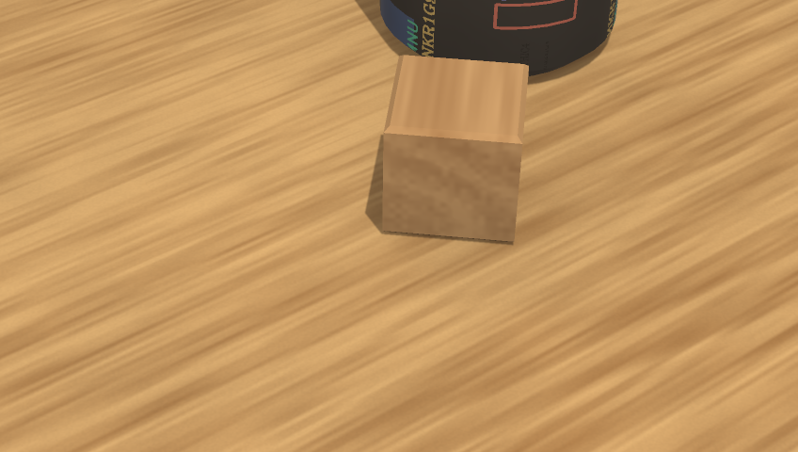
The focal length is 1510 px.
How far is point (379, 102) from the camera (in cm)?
42.7
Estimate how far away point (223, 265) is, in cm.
37.2
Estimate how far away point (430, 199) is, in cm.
37.3
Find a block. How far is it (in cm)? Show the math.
Location: (454, 148)
Opposite edges: (444, 235), (459, 60)
Apparent size = √((459 − 444)² + (235 − 60)²) = 176 px
True size ≈ 4.5 cm
Distance = focal length × true size ÷ apparent size = 1510 × 4.5 ÷ 176 = 38.6 cm
